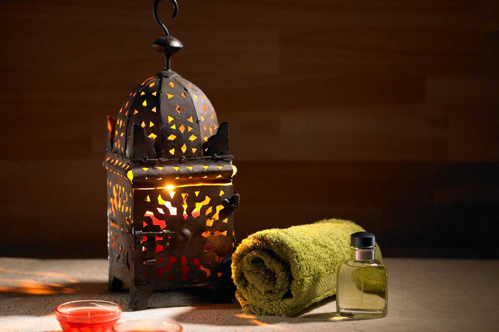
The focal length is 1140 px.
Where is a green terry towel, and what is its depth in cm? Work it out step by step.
Pixel: (291, 266)
Edges: (236, 294), (364, 230)
Span in pixels = sqrt((364 - 236)^2 + (294 - 230)^2) = 143 px
Physical span ≈ 19.3 cm
Distance from the camera = focal length * physical span / span in pixels = 1140 * 19.3 / 143 = 153.9 cm
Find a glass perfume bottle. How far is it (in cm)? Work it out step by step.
Pixel: (362, 281)
Edges: (361, 317), (363, 232)
Span in pixels = sqrt((363 - 361)^2 + (317 - 232)^2) = 85 px
Physical span ≈ 11.5 cm
Distance from the camera = focal length * physical span / span in pixels = 1140 * 11.5 / 85 = 154.2 cm
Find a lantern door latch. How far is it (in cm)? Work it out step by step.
Pixel: (150, 234)
Edges: (133, 237), (174, 233)
Span in pixels = sqrt((174 - 133)^2 + (237 - 233)^2) = 41 px
Physical span ≈ 5.6 cm
Distance from the camera = focal length * physical span / span in pixels = 1140 * 5.6 / 41 = 155.7 cm
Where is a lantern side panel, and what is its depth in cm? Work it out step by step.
Pixel: (119, 230)
Edges: (117, 172), (120, 288)
Span in pixels = sqrt((120 - 117)^2 + (288 - 172)^2) = 116 px
Physical span ≈ 16.4 cm
Distance from the camera = focal length * physical span / span in pixels = 1140 * 16.4 / 116 = 161.2 cm
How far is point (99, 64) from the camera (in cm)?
191.1
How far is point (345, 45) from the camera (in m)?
1.920
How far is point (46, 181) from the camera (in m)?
1.947
